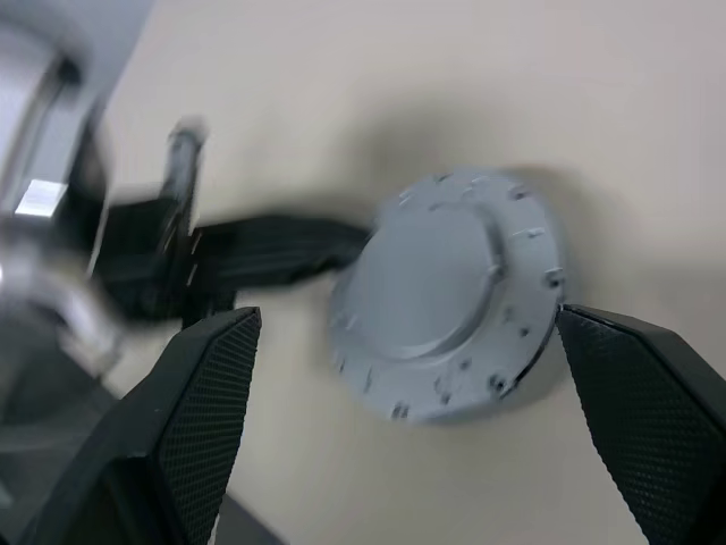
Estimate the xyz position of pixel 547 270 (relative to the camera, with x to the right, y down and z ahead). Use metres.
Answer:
(0.058, -0.001, 0.138)

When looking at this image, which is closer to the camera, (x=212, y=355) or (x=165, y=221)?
(x=212, y=355)

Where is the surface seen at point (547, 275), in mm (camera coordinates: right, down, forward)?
(57, 0, 138)

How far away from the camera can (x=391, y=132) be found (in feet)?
0.817

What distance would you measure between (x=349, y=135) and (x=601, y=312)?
0.209 m

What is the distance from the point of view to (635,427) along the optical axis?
0.072 meters

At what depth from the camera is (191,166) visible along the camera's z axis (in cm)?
17.6

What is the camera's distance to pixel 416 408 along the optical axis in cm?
14.9

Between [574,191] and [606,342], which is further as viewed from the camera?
[574,191]

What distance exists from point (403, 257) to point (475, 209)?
31 millimetres

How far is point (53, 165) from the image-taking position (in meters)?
0.135

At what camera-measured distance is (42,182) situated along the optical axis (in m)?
0.134

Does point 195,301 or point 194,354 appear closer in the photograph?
point 194,354

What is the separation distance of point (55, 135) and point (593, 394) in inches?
6.36

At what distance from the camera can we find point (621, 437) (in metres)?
0.077

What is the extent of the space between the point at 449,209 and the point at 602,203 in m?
0.059

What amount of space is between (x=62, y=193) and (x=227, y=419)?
107 mm

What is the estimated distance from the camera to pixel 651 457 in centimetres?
6.8

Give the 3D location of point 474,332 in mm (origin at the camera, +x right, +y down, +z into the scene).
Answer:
(36, 19, 143)

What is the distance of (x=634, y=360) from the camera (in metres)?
0.074

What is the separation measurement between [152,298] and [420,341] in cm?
10.1
